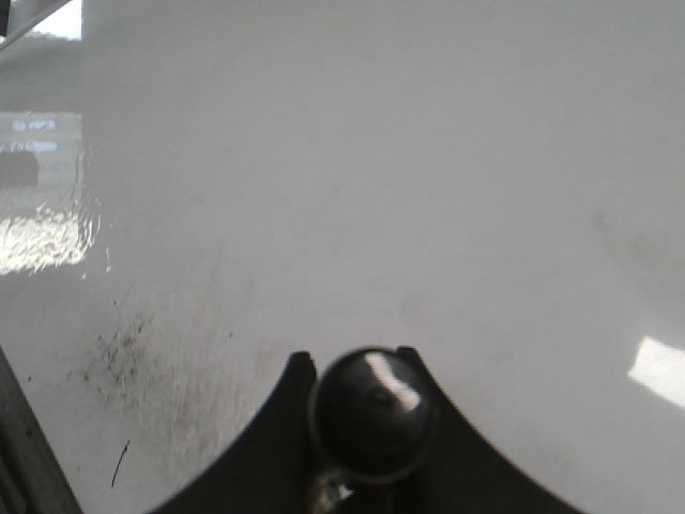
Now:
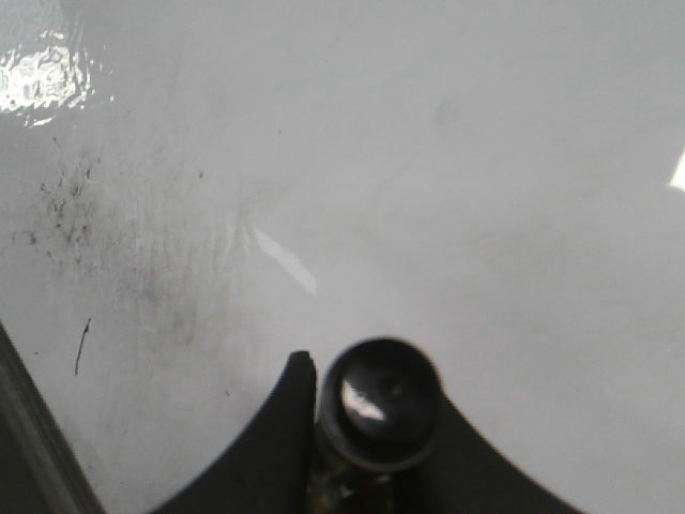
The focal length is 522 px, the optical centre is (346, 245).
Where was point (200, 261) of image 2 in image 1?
[225, 398]
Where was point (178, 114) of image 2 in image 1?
[216, 291]
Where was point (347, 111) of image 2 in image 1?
[339, 298]
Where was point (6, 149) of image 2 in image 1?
[71, 307]
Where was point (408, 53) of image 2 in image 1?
[380, 264]
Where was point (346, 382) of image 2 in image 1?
moved
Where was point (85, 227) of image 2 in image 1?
[132, 370]
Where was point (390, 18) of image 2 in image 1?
[369, 242]
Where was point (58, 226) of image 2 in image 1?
[109, 368]
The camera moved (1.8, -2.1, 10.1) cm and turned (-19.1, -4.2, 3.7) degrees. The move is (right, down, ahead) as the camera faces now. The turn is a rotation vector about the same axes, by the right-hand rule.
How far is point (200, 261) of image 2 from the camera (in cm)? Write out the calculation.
In image 1: (225, 398)
Lens distortion: small
Without the rotation = (225, 398) rotated by (19.1, 4.2, -3.7) degrees = (273, 225)
Disparity in x = 273 - 200 = 73 px
Pixels from centre = 273 - 346 = -73 px
Depth = (focal length * move right - pixels from centre * move ahead) / disparity = (522 * 1.8 - (-73) * 10.1) / 73 = (939.6 - (-737.3)) / 73 = 1676.9 / 73 = 23.0 cm
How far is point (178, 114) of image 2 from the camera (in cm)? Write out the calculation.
In image 1: (216, 291)
Lens distortion: small
Without the rotation = (216, 291) rotated by (19.1, 4.2, -3.7) degrees = (251, 122)
Disparity in x = 251 - 178 = 73 px
Pixels from centre = 251 - 346 = -95 px
Depth = (focal length * move right - pixels from centre * move ahead) / disparity = (522 * 1.8 - (-95) * 10.1) / 73 = (939.6 - (-959.5)) / 73 = 1899.1 / 73 = 26.0 cm
